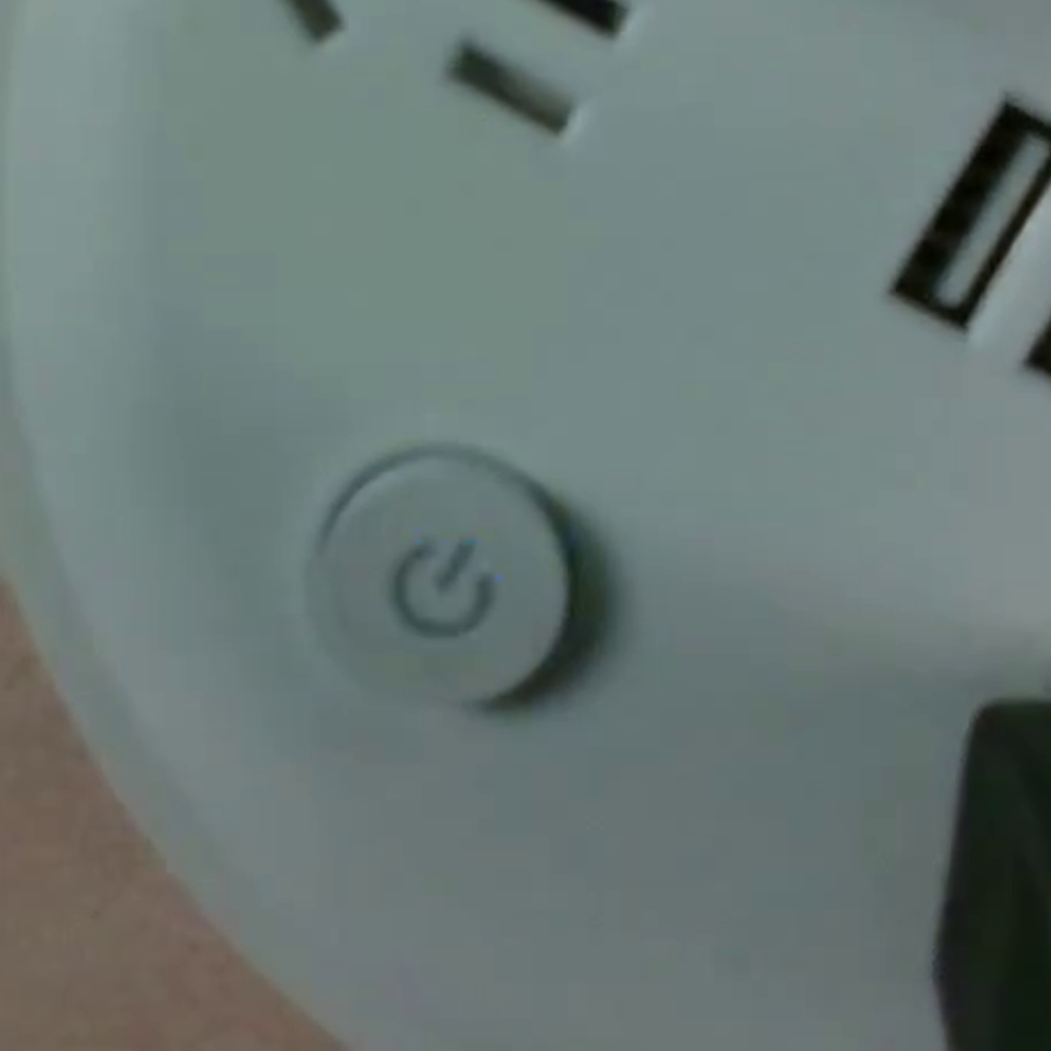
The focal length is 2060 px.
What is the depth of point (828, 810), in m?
0.129
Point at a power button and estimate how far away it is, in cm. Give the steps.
Position in the image: (438, 564)
Opposite edges: (315, 577), (568, 577)
Size in the image = 568 − 315 = 253 px
Real size ≈ 1.6 cm
Depth = focal length × real size ÷ size in the image = 2060 × 1.6 ÷ 253 = 13.0 cm
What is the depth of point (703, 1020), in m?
0.133
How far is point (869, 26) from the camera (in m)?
0.121
